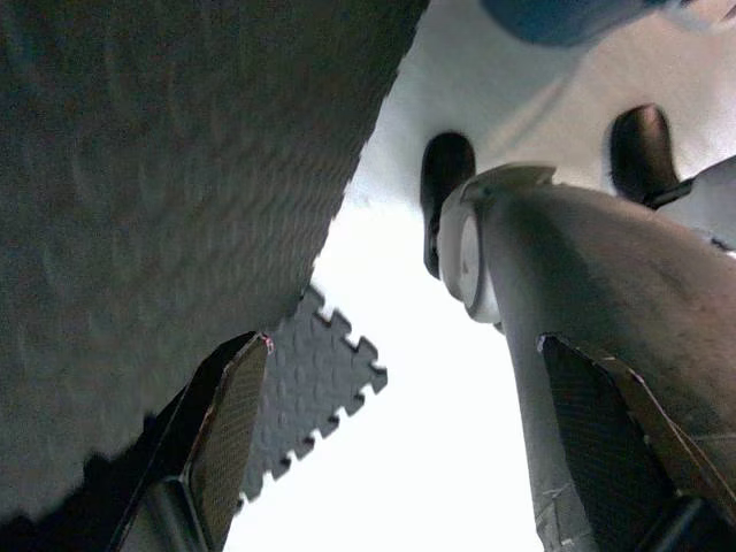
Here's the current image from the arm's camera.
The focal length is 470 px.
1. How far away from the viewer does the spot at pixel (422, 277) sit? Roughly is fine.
650 millimeters.
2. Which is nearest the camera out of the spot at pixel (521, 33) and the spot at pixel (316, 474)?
The spot at pixel (521, 33).
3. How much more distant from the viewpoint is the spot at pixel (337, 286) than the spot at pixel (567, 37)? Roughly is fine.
148 millimeters.
